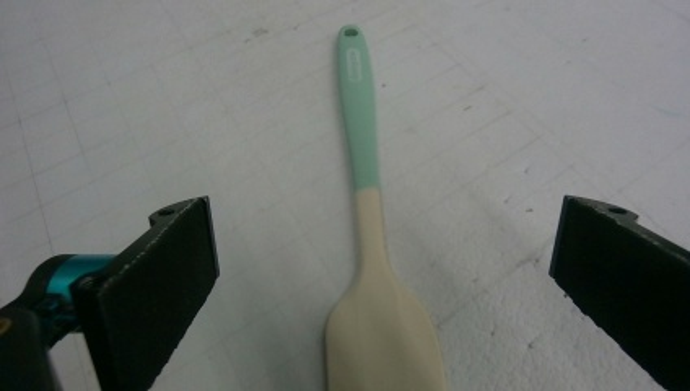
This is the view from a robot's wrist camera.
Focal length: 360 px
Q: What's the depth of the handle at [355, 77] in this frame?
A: 18.9 centimeters
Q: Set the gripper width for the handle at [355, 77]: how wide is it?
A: 1.6 centimeters
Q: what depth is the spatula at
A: 12.9 centimeters
